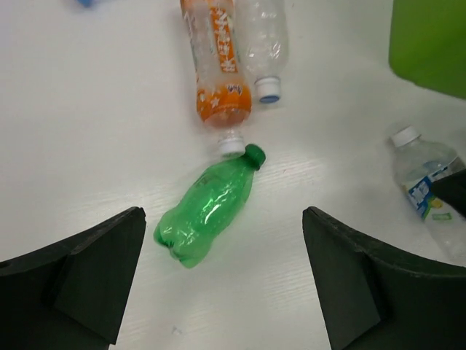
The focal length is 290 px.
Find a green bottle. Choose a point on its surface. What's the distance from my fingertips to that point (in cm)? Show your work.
Where the fingertips would meet: at (223, 210), depth ≈ 14.9 cm
Green bottle: at (208, 216), depth ≈ 29.1 cm
Ahead = object depth - fingertip depth = 29.1 - 14.9 = 14.2 cm
Right of the fingertips ≈ -2.1 cm
Down from the fingertips ≈ 2.1 cm
Distance = sqrt(ahead^2 + right^2 + down^2) = sqrt(14.2^2 + (-2.1)^2 + 2.1^2) = 14.5 cm
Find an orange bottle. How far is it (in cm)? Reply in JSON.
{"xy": [216, 65], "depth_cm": 31.4}
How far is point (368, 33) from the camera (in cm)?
42.5
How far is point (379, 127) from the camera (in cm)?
40.3
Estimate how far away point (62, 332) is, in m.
0.080
